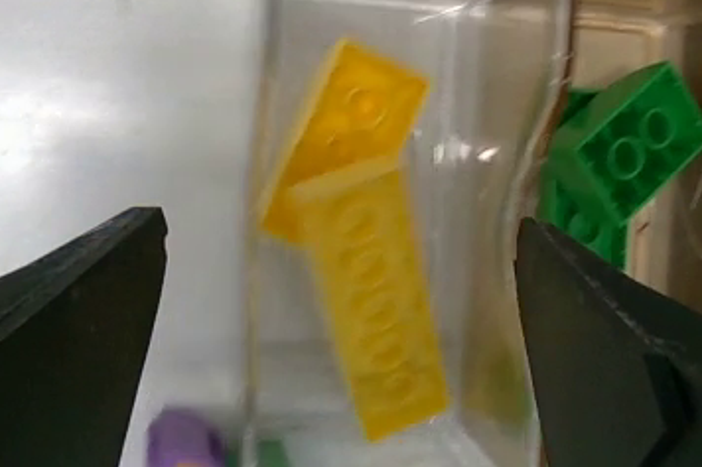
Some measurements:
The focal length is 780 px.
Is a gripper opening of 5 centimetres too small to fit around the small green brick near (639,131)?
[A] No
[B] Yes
A
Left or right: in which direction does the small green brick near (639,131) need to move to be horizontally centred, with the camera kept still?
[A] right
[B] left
B
